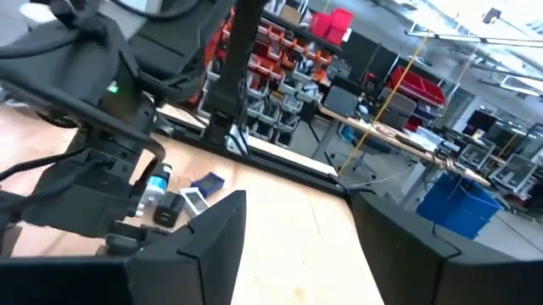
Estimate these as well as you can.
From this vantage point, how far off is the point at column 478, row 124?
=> 197.7 in
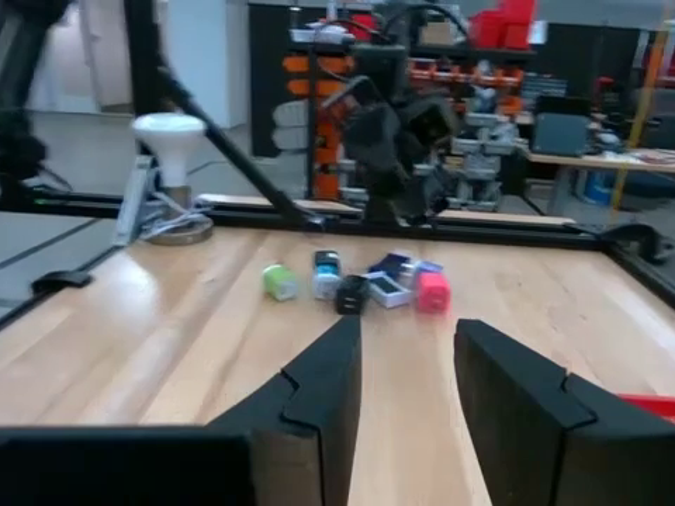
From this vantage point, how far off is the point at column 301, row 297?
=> 21.0 in
